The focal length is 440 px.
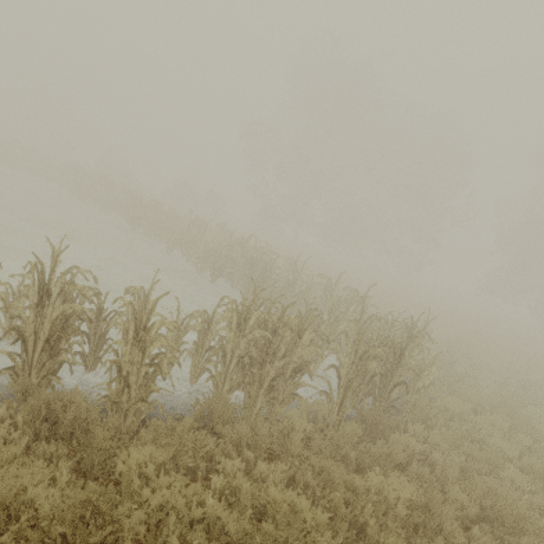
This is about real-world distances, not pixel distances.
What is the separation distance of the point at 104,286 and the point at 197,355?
248 inches

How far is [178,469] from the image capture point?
4821mm

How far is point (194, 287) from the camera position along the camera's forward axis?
603 inches

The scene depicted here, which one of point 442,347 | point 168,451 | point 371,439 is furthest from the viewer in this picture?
point 442,347

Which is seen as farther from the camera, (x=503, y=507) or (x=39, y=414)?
(x=503, y=507)

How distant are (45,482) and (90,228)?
18579 mm

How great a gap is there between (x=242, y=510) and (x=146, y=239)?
18.8 meters

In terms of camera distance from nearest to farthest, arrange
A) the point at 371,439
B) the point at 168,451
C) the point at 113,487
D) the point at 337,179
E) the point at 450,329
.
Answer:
the point at 113,487
the point at 168,451
the point at 371,439
the point at 450,329
the point at 337,179

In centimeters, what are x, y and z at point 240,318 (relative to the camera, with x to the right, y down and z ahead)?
(-49, 75, 685)

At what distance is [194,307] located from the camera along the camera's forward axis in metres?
13.1

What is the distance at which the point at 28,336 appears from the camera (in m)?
5.09

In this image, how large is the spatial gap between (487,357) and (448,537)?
13.0 metres

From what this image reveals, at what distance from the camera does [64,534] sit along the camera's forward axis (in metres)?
3.31

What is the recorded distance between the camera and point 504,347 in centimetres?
2192

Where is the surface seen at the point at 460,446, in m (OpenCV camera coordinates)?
(3.29, 3.07, 7.54)

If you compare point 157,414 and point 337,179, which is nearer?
point 157,414

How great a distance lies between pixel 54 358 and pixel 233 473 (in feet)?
8.07

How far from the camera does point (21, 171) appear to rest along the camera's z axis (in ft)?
110

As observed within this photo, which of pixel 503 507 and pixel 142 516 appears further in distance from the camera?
pixel 503 507

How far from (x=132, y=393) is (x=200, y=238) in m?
13.6
